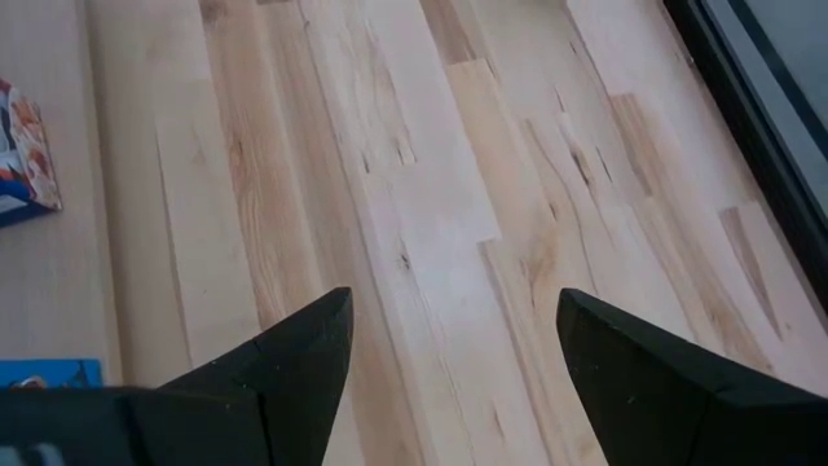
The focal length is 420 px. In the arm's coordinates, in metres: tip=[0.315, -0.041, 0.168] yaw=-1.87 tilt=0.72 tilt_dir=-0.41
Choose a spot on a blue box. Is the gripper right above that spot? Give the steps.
Blue box: at (25, 154)
Going straight down, the gripper lands at: (410, 357)
Gap right in the picture ~ -0.207 m
Gap up in the picture ~ 0.094 m
Picture right, in the arm's axes = (cos(yaw), sin(yaw)) = (cos(-1.87), sin(-1.87)) = (-0.295, -0.956)
Picture up, in the arm's axes = (-sin(yaw), cos(yaw)) = (0.956, -0.295)
Move = gap right * picture right + gap up * picture up = -0.207 * (-0.295, -0.956) + 0.094 * (0.956, -0.295) = (0.151, 0.170) m
Goal = tip + move = (0.315, -0.041) + (0.151, 0.170) = (0.466, 0.129) m
Distance to move = sqrt(0.151**2 + 0.170**2) = 0.227 m
Lined up (within 0.02 m)? 0.227 >= 0.02, so no
